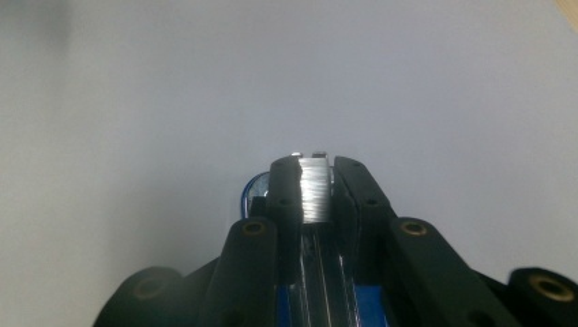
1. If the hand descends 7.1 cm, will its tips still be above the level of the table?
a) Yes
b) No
b) No
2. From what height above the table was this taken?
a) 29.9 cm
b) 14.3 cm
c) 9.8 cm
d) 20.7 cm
b) 14.3 cm
